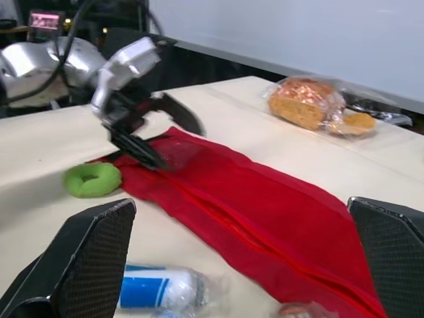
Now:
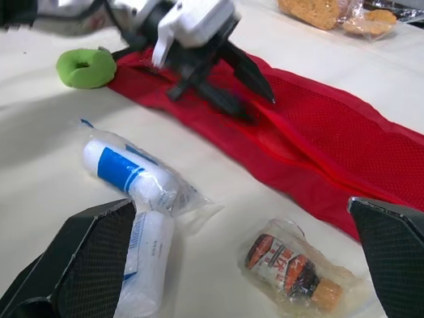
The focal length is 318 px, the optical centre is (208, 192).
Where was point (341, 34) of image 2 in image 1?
[326, 134]
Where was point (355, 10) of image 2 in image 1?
[335, 116]
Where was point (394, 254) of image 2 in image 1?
on the gripper
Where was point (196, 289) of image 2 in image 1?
out of view
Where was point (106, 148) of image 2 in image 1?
hidden
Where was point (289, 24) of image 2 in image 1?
[278, 125]
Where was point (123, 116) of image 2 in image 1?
hidden
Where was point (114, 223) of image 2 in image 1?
on the gripper
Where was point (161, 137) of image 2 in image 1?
[152, 236]
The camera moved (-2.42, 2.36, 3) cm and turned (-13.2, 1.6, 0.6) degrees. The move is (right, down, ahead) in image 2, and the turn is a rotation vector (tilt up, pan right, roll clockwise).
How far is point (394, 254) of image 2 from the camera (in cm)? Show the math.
In image 1: it moves with the camera, so can't triangulate
Depth by eye ≈ 7.8 cm
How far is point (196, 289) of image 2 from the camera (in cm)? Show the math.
In image 1: out of view, so can't triangulate
Depth by eye ≈ 21.1 cm
